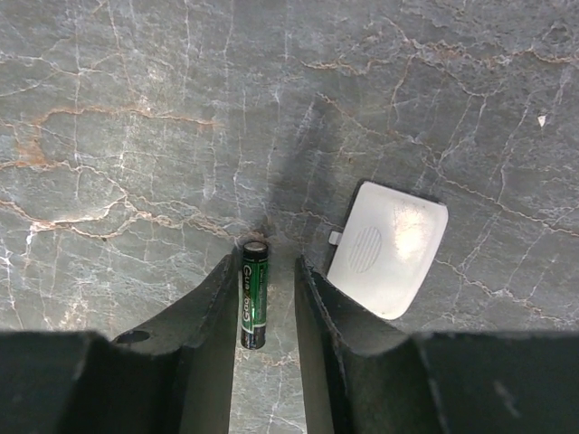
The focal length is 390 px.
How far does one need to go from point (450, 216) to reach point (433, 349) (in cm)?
12.5

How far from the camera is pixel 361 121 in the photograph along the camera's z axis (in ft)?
0.45

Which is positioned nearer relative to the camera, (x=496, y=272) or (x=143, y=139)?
(x=143, y=139)

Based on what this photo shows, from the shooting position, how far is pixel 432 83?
13.4 centimetres

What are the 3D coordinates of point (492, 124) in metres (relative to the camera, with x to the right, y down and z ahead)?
(0.071, -0.032, 0.139)

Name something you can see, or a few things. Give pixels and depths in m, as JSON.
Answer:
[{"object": "white battery cover", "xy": [387, 249], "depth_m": 0.147}]

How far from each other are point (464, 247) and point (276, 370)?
0.09 meters

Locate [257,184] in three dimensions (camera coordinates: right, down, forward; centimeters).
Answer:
(-1.2, -1.2, 14.3)

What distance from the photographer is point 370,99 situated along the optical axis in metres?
0.14

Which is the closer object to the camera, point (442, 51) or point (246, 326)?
point (442, 51)

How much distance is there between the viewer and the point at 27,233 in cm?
14.6

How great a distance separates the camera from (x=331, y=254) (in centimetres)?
15.3

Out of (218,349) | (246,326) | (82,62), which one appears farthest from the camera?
(246,326)

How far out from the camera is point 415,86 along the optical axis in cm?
13.4

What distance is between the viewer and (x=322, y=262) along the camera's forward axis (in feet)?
0.50

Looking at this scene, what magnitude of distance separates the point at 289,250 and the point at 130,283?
65 millimetres

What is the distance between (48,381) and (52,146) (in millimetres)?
130

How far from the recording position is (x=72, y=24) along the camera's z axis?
0.407 feet
